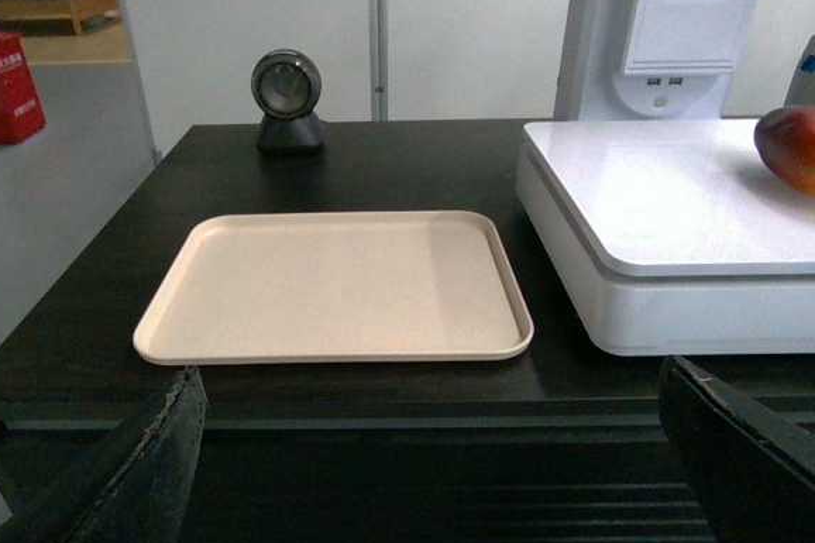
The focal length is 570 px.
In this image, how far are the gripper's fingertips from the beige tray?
Approx. 0.405 m
